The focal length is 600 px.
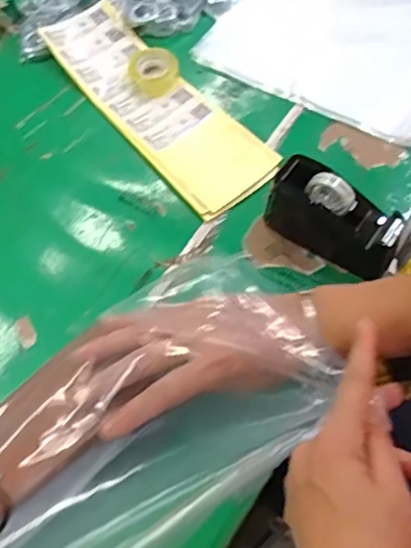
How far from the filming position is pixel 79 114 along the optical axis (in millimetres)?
607

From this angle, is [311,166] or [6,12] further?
[6,12]

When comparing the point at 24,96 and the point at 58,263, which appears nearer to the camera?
the point at 58,263

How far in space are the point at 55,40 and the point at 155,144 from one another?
16.8cm

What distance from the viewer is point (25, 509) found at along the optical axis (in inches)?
15.57

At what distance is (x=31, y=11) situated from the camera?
0.666m

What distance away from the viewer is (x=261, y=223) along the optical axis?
1.767 feet

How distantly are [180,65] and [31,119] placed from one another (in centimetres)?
16.0

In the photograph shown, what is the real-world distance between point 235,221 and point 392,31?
12.01 inches

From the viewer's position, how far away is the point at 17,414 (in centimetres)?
42.7

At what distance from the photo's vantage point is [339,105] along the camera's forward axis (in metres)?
0.735

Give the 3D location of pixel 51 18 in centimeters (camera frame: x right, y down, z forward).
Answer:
(-17.2, -28.6, 66.6)

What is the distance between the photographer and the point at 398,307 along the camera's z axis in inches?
15.64

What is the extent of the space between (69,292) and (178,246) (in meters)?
0.101

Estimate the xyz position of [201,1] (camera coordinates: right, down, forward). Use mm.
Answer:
(-5, -301, 654)

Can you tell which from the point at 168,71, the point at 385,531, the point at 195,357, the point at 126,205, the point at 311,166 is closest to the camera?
the point at 385,531

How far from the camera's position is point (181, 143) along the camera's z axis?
578mm

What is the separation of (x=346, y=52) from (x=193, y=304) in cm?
42.0

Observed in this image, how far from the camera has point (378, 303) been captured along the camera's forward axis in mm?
401

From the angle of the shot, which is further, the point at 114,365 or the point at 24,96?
the point at 24,96

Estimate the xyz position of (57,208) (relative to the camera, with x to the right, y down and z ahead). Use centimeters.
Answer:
(-13.7, -6.1, 56.2)

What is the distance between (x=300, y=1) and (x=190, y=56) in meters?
0.170

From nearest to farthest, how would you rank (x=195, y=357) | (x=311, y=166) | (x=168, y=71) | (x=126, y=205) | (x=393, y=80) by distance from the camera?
(x=195, y=357) → (x=311, y=166) → (x=126, y=205) → (x=168, y=71) → (x=393, y=80)
